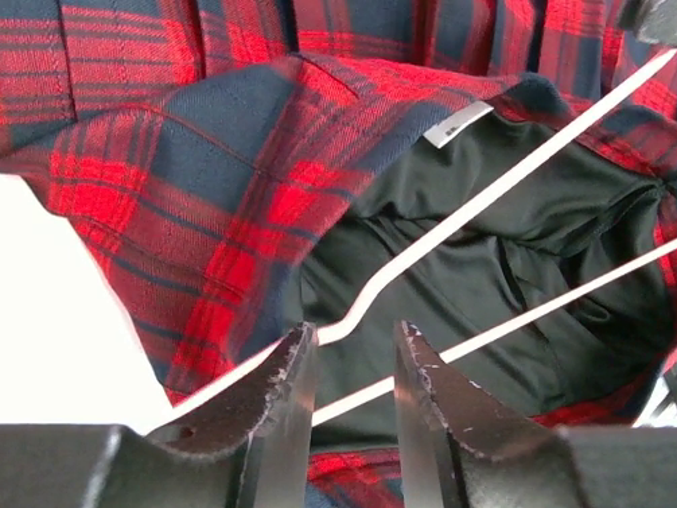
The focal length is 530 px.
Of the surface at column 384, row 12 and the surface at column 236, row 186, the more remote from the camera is the surface at column 384, row 12.
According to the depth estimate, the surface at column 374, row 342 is 28.6cm from the camera.
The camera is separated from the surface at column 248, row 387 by 9.6cm.
